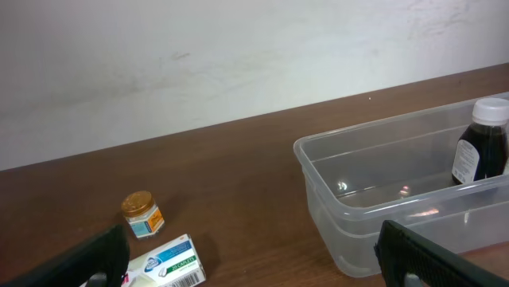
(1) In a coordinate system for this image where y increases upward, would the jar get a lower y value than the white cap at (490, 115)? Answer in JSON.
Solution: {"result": "yes"}
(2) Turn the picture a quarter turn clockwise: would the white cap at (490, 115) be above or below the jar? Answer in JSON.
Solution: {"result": "below"}
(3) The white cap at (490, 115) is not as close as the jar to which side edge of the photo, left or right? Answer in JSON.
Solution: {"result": "left"}
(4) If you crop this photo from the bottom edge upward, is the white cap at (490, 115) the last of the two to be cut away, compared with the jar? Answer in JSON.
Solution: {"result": "yes"}
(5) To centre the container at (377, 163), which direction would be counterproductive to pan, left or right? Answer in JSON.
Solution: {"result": "left"}
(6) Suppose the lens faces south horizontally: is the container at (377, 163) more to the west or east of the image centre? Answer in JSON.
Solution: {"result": "west"}
